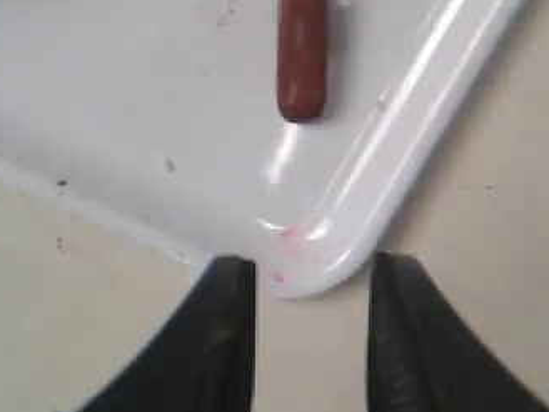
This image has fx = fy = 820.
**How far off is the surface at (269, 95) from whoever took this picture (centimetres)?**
25.0 cm

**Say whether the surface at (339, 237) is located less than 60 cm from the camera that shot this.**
Yes

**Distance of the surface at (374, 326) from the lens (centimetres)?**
11.2 cm

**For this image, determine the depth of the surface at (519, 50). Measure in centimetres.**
24.7 cm

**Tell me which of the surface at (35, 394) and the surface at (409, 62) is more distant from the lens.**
The surface at (35, 394)

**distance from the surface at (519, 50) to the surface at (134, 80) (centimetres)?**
11.8 cm

